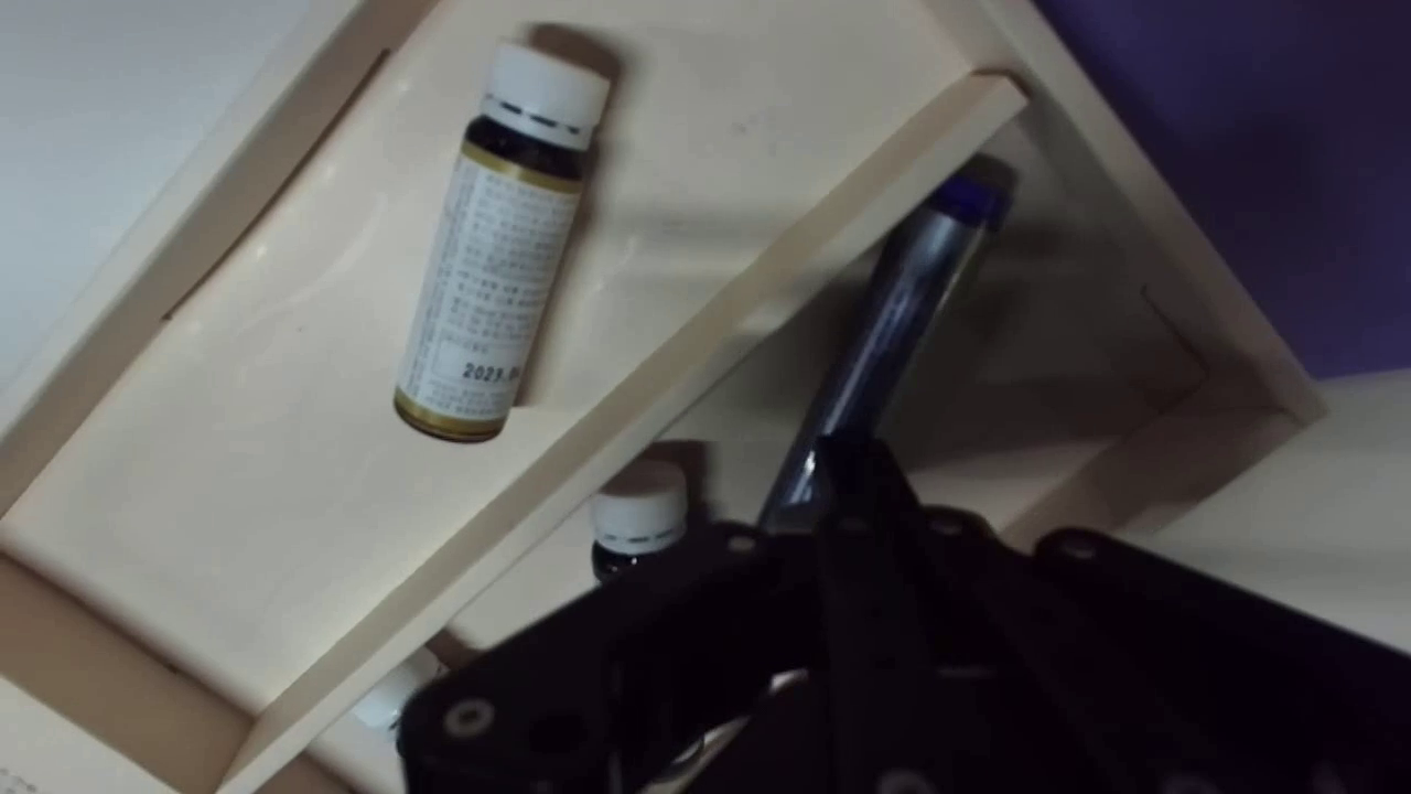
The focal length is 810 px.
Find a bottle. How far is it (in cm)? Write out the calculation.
Location: (516, 180)
Opposite edges: (442, 436), (553, 58)
Apparent size = sqrt((553 - 442)^2 + (436 - 58)^2) = 394 px
Physical size: about 7.6 cm
Distance = focal length * physical size / apparent size = 810 * 7.6 / 394 = 15.6 cm
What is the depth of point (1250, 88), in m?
0.162
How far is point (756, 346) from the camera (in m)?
0.164
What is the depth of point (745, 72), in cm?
16.1
